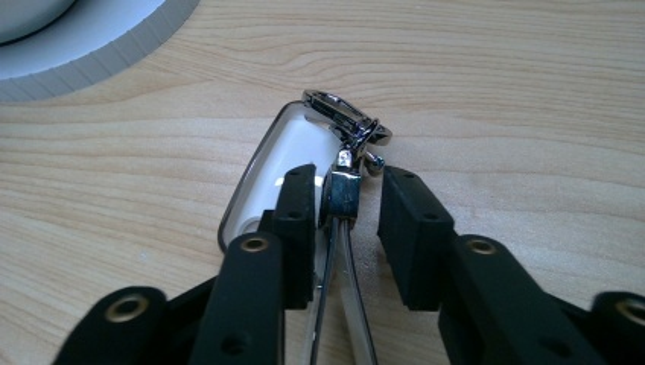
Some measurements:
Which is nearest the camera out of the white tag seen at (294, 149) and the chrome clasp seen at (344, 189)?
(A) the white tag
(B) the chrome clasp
B
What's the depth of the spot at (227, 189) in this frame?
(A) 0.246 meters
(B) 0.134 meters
B
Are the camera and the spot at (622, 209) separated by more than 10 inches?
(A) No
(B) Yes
A
